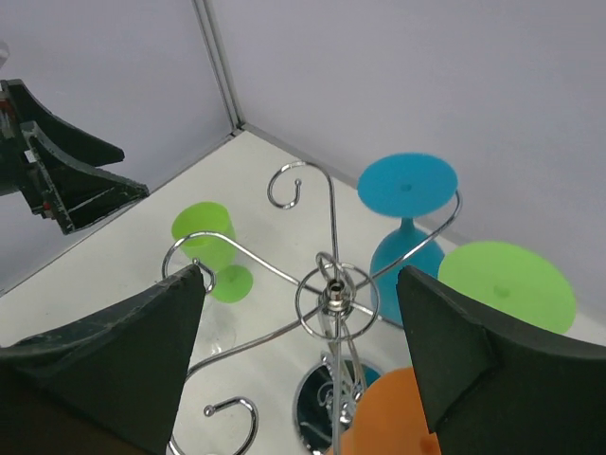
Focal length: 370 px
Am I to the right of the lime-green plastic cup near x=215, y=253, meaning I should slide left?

yes

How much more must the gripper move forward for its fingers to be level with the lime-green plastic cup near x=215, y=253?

22.2 cm

